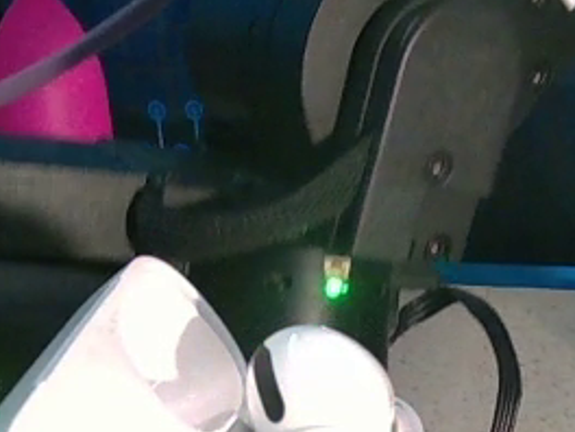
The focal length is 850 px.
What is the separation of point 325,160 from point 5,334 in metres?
0.070

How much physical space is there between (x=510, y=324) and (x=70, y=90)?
34.5 centimetres

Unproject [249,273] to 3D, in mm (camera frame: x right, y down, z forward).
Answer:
(-8, 13, 188)

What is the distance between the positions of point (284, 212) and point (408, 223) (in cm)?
2.5

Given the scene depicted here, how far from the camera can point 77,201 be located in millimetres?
168

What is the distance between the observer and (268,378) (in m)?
0.081

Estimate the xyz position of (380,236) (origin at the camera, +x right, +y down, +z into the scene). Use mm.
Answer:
(19, 5, 172)

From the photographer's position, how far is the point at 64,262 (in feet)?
0.555

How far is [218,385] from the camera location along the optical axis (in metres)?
0.085

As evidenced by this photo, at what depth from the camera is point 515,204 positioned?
71.3 centimetres

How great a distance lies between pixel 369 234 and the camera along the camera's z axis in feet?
0.559

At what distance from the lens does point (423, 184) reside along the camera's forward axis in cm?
17.2

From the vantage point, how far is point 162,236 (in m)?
0.171

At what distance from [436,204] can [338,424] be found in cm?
10.3

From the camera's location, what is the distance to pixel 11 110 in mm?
573

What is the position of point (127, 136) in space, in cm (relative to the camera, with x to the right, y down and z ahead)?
(-14.7, -7.1, 80.4)

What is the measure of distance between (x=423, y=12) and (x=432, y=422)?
0.380 metres
